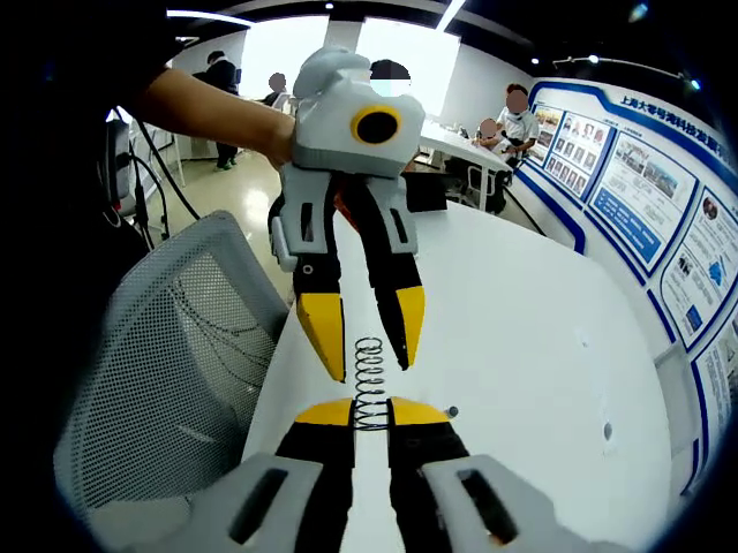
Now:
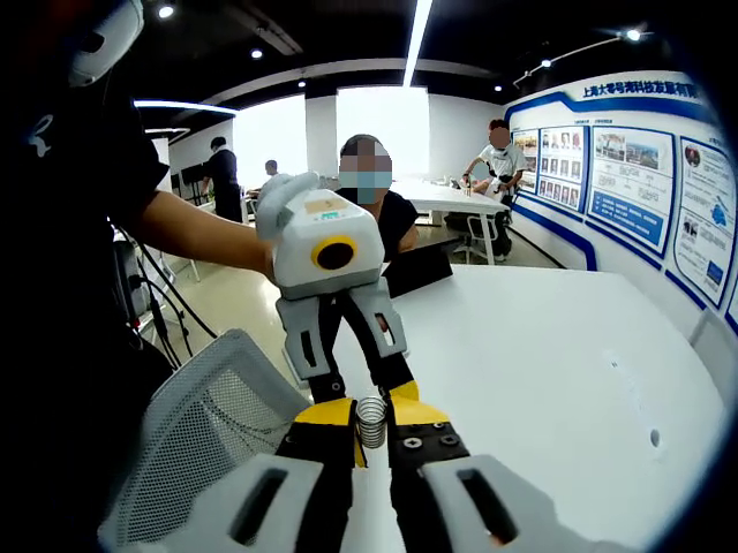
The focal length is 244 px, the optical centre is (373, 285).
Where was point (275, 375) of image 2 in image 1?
[255, 267]
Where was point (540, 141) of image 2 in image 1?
[562, 122]
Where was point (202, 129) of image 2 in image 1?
[212, 38]
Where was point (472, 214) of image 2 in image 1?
[474, 165]
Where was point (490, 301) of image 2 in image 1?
[481, 244]
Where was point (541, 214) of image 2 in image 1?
[542, 188]
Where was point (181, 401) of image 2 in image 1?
[151, 284]
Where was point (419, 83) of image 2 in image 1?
[454, 31]
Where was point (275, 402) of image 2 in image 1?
[250, 298]
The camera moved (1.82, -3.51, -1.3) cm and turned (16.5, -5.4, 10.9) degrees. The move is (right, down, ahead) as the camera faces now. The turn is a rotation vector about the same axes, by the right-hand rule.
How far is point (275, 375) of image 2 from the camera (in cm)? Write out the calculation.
Same point in image 1: (255, 267)
Lens distortion: too large to triangulate
Depth ~ 27.5 cm
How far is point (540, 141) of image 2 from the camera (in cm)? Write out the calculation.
Same point in image 1: (562, 122)
Lens distortion: too large to triangulate
Depth ~ 244.6 cm
